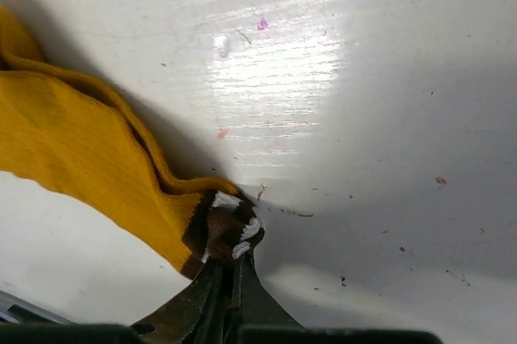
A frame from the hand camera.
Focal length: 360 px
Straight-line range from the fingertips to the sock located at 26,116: 11.2 centimetres.
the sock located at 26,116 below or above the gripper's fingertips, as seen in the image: Above.
